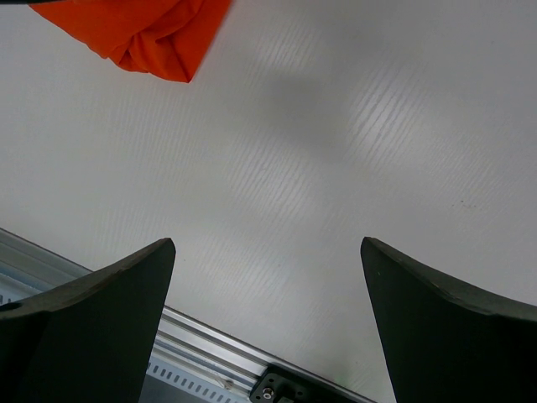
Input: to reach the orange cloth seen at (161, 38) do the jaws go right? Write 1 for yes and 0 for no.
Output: 0
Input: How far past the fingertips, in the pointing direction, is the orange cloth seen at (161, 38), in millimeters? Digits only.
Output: 164
